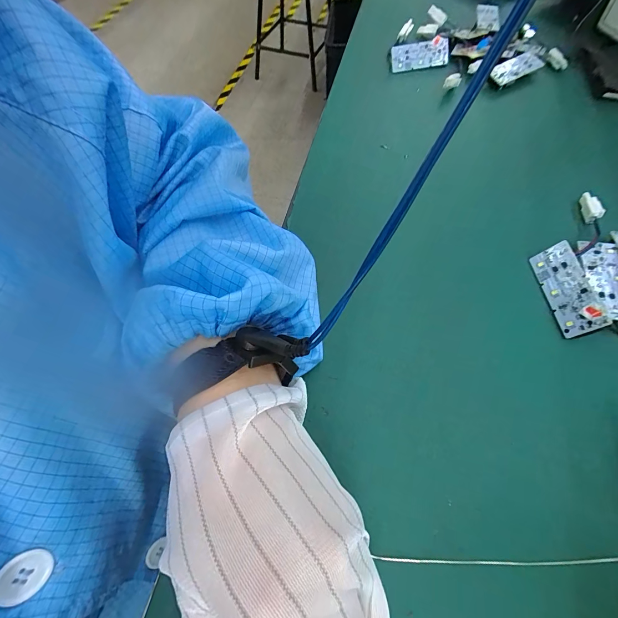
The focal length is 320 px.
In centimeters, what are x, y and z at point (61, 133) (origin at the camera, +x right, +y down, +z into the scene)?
(-10.0, -7.0, 12.8)

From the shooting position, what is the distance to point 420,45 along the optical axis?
1.159ft

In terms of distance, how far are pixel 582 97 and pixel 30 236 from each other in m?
0.493

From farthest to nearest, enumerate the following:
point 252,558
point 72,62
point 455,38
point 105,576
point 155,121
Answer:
point 455,38 > point 155,121 > point 105,576 > point 72,62 > point 252,558

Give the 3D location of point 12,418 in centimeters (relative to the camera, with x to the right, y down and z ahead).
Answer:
(-11.8, 4.4, 12.7)

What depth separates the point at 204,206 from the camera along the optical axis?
0.664 feet

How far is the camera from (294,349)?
0.142 metres

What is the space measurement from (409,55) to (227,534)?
1.525 ft

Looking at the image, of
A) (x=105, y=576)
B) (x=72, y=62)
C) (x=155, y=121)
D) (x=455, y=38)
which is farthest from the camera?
(x=455, y=38)

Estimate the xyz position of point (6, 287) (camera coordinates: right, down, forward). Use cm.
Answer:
(-11.9, -0.9, 12.6)

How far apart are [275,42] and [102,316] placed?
2731mm

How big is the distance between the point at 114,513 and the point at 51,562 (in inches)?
1.21

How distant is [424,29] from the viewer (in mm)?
397

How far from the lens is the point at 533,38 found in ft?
1.246

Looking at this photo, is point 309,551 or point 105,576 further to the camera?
point 105,576

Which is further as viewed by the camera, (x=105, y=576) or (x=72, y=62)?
(x=105, y=576)

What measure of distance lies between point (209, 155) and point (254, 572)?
241mm

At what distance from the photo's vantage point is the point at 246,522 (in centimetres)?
10.7

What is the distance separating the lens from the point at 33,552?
0.136 m

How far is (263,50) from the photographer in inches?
72.02

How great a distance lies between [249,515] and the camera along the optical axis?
10.8cm

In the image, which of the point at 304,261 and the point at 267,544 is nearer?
the point at 267,544

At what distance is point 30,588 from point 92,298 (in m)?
0.125
